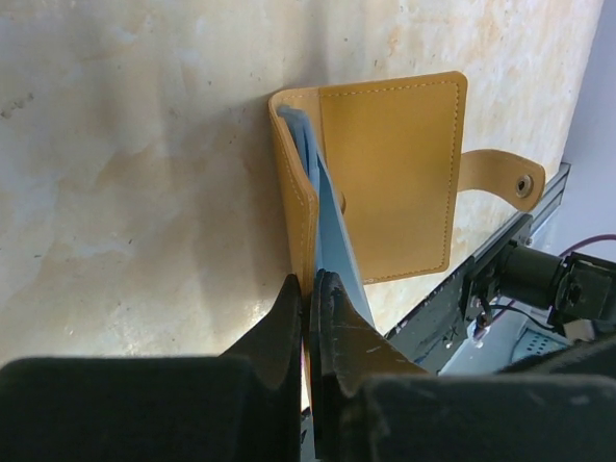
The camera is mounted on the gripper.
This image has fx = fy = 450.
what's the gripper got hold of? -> a tan wallet-like case
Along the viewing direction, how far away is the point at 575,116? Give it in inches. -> 26.9 inches
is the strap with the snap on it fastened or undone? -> it's undone and sticking out to the side.
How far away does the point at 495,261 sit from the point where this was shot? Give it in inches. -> 19.4 inches
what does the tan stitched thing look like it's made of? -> leather or faux leather
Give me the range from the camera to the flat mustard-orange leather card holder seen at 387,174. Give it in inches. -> 8.2 inches
